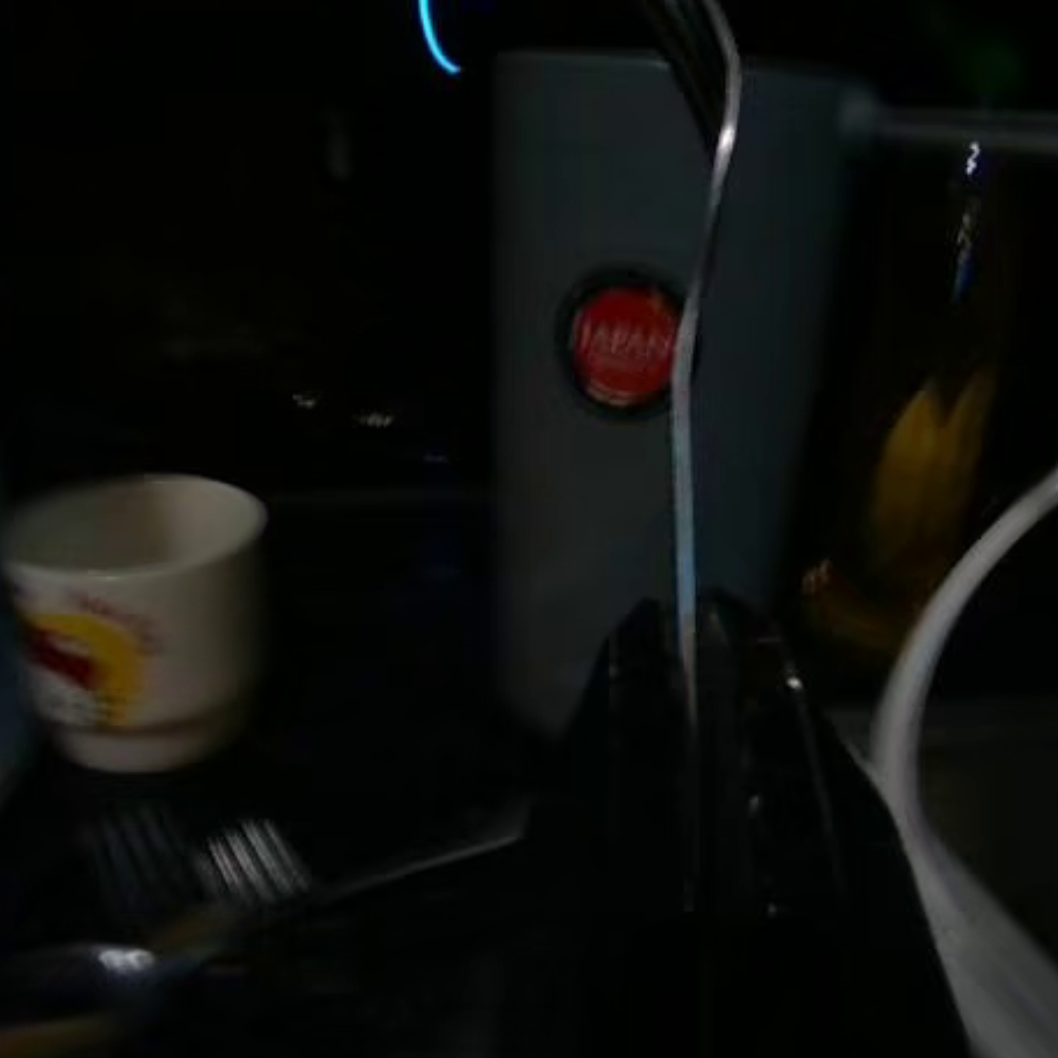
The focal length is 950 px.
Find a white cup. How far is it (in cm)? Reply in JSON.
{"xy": [161, 687], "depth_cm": 30.1}
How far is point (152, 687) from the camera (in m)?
0.30
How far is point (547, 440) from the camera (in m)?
0.30
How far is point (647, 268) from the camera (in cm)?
27.3
